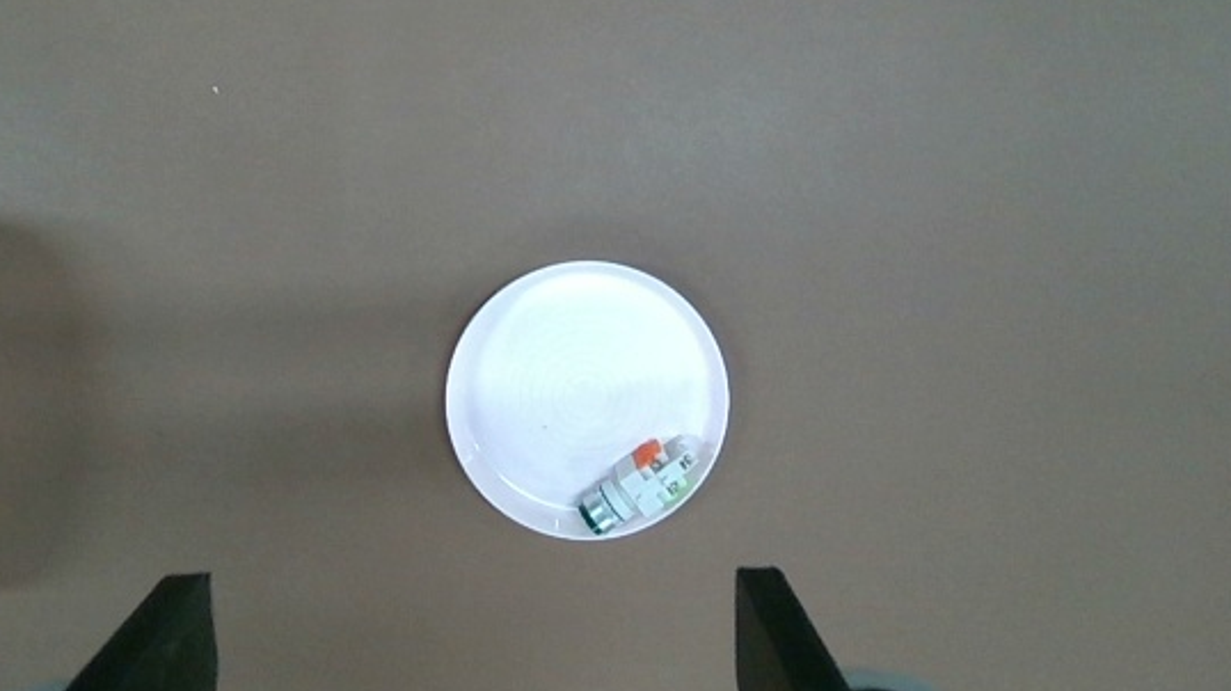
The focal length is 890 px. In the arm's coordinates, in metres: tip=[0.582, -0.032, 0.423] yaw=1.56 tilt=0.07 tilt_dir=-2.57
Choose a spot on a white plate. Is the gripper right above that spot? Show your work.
White plate: pixel (586, 362)
Where the gripper would land: (536, 318)
Offset right in the picture ≈ 0.032 m
Offset up in the picture ≈ -0.031 m
Picture right, in the arm's axes = (cos(yaw), sin(yaw)) = (cos(1.56), sin(1.56)) = (0.011, 1.000)
Picture up, in the arm's axes = (-sin(yaw), cos(yaw)) = (-1.000, 0.011)
Move = offset right * picture right + offset up * picture up = 0.032 * (0.011, 1.000) + (-0.031) * (-1.000, 0.011) = (0.031, 0.032) m
New position = tip + move = (0.582, -0.032) + (0.031, 0.032) = (0.613, 0.000) m
Distance to move = sqrt(0.031^2 + 0.032^2) = 0.045 m
Lined up (within 0.02 m)? 0.045 >= 0.02, so no
